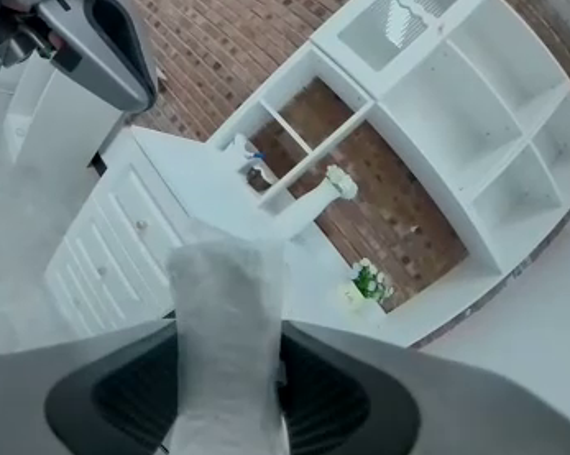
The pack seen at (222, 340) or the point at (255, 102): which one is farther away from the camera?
point at (255, 102)

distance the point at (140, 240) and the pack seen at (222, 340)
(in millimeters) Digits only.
543

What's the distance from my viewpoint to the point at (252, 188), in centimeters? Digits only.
88.3

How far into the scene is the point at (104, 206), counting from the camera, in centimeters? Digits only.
54.3

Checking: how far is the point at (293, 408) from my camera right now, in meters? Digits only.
0.100

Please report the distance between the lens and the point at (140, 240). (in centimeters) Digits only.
53.4

